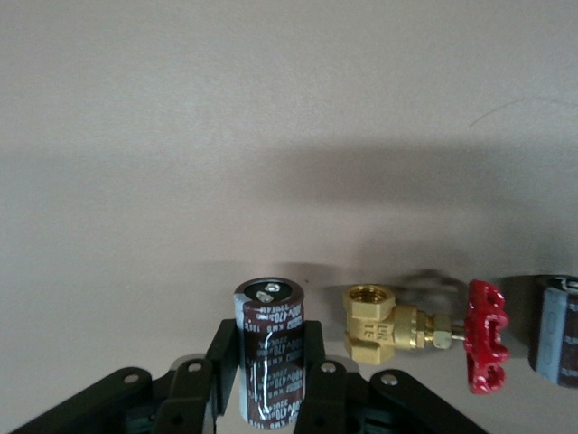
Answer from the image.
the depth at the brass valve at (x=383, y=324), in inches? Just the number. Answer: 6.8
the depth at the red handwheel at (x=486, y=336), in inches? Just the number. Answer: 5.7
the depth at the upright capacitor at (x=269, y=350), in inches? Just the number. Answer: 5.6
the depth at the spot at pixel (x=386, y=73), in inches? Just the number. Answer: 6.7
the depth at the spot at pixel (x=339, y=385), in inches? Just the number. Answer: 4.3
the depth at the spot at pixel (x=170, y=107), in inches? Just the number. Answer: 7.3
